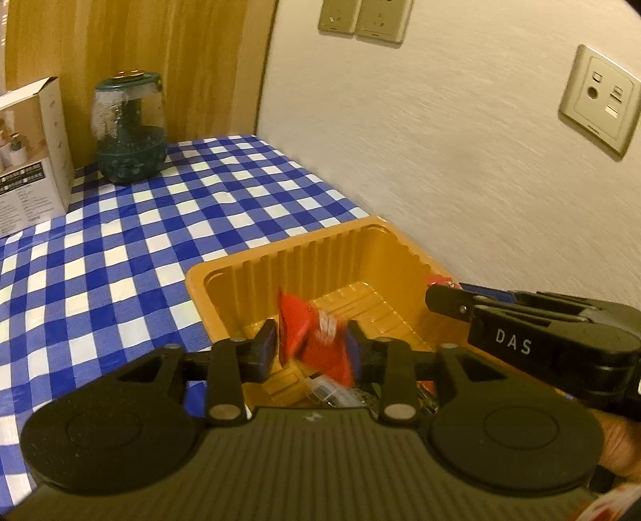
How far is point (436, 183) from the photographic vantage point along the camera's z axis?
0.344 m

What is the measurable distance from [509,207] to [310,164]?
1.127ft

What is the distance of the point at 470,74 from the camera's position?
257 mm

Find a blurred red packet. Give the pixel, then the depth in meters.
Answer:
(316, 341), 0.143 meters

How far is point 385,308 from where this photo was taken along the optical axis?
12.01 inches

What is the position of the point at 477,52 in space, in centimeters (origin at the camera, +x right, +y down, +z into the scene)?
(18.4, -22.3, 23.9)

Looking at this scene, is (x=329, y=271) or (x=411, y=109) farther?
(x=411, y=109)

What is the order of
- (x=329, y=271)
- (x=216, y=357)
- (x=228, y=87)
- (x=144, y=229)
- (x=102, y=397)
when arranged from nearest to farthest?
1. (x=102, y=397)
2. (x=216, y=357)
3. (x=329, y=271)
4. (x=144, y=229)
5. (x=228, y=87)

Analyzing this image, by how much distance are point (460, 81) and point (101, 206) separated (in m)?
0.488

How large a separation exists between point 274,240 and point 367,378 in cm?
27.8

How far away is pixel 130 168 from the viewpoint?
37.3 cm

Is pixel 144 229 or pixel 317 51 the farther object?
pixel 317 51

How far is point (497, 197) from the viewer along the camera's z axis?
0.935 ft

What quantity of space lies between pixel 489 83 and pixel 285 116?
1.264ft

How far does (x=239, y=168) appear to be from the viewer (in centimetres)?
48.1

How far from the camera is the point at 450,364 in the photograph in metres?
0.079

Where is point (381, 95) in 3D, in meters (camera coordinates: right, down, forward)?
(0.096, -0.214, 0.361)

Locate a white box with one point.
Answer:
(30, 156)

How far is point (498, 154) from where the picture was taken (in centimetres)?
26.9
